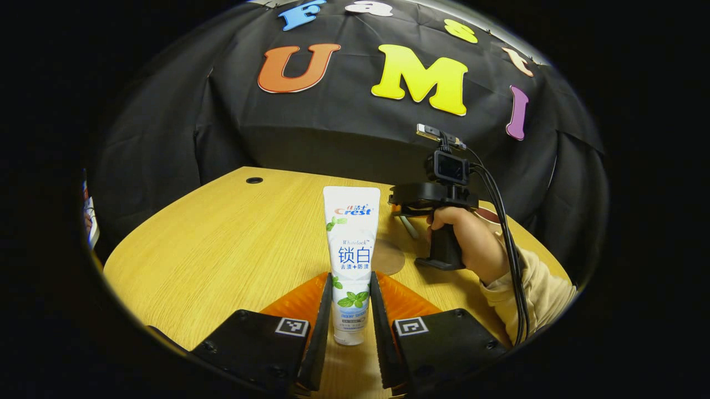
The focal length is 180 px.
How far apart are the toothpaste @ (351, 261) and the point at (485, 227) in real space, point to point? ~16.5 cm.
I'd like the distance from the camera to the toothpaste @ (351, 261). ~11.9 cm.
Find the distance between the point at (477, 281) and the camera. ~20.9 cm.
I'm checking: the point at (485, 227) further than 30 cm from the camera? No.
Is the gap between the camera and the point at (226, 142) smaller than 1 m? Yes.
